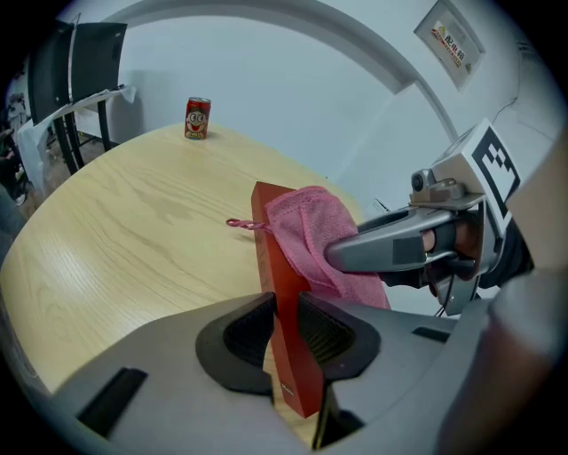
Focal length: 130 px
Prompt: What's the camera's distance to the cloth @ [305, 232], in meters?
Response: approx. 0.114m

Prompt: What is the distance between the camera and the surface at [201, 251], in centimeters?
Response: approx. 12.4cm

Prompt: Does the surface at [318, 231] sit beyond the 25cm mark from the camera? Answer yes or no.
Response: no

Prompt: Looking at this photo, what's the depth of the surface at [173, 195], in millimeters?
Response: approx. 144mm

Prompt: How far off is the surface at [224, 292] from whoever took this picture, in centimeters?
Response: approx. 11.2cm

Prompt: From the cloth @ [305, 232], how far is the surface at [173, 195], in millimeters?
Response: approx. 173mm

